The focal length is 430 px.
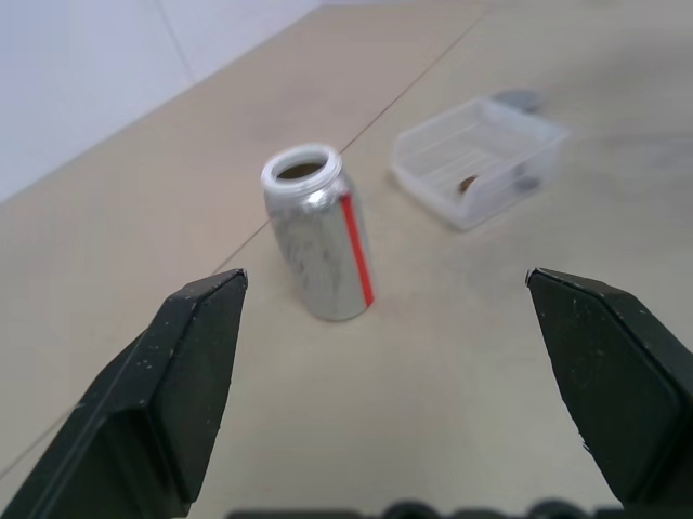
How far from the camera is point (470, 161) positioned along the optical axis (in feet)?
1.199

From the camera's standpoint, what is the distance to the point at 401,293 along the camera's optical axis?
0.933 feet

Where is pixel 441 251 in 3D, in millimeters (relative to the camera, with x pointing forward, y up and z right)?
(304, 7, 67)

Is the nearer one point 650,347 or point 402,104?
point 650,347

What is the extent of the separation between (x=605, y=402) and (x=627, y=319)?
0.016 metres

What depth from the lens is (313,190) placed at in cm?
22.3

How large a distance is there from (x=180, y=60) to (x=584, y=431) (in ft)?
2.374

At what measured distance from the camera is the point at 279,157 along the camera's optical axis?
0.248m

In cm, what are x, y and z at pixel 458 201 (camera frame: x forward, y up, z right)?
(33.2, 4.6, 8.7)

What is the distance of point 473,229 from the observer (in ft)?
1.030

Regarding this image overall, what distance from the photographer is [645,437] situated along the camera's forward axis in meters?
0.064

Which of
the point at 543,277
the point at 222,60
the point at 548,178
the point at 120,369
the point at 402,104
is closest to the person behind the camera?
the point at 120,369

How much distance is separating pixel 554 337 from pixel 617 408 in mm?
23

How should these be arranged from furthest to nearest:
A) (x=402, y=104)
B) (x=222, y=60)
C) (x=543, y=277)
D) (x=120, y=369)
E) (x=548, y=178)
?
(x=222, y=60)
(x=402, y=104)
(x=548, y=178)
(x=543, y=277)
(x=120, y=369)

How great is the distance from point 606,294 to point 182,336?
0.244ft

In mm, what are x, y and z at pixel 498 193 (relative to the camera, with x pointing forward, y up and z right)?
(309, 50, 111)

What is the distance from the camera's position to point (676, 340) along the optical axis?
0.066 metres

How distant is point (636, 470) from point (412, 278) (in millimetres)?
226

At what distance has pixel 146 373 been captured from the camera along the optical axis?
0.061 meters

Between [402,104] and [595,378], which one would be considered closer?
[595,378]

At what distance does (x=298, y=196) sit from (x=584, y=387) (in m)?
0.170

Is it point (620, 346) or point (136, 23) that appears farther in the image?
point (136, 23)

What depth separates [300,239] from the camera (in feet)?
0.780
